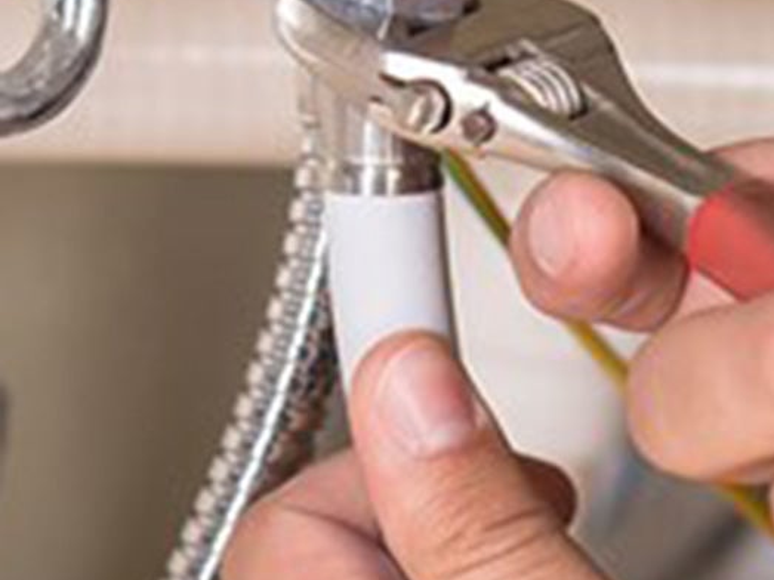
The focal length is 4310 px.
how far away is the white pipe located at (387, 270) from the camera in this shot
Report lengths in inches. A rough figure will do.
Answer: Its depth is about 25 inches.
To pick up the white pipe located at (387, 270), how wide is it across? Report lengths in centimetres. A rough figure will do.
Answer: Around 2 centimetres, I'd say.
